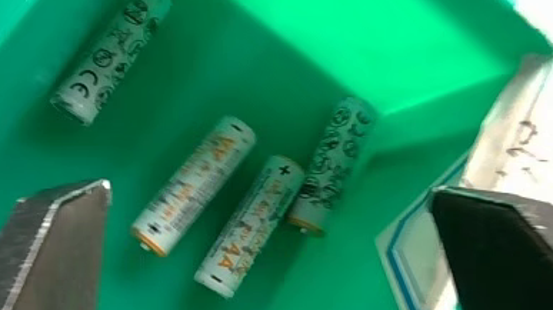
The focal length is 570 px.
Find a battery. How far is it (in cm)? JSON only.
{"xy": [179, 202], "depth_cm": 21.2}
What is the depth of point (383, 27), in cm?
21.2
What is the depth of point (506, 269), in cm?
7.9
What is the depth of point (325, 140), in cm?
24.6
